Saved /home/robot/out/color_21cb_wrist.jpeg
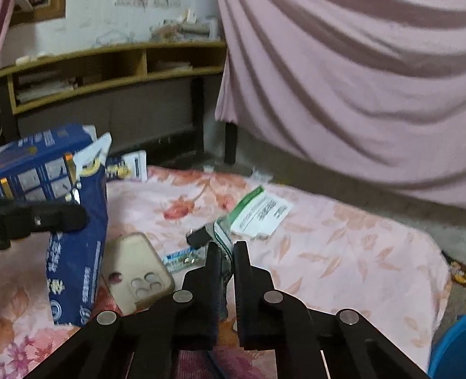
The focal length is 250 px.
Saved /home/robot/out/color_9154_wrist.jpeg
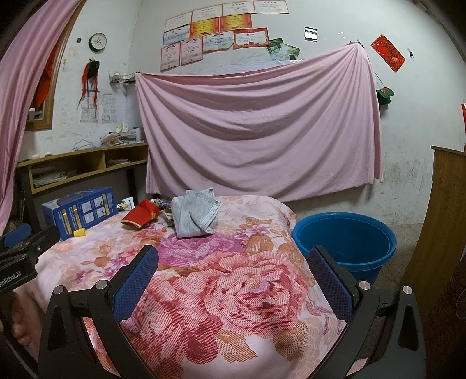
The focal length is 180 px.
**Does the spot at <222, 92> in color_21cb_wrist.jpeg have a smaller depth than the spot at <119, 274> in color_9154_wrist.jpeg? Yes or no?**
No.

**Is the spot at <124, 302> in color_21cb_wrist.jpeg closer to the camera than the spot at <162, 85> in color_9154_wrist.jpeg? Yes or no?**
Yes.

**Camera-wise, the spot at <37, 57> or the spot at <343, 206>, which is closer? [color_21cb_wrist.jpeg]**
The spot at <343, 206>.

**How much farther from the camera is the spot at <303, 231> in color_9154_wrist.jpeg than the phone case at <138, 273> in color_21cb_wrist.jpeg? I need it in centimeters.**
25.2 cm.

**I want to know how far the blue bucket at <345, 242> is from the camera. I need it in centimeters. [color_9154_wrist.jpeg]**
44.7 cm.

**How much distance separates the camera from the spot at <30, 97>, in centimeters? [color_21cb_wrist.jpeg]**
54.8 cm.

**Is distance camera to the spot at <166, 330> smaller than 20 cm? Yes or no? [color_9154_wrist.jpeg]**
Yes.

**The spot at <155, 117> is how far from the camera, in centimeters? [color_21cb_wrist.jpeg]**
134.5 cm.

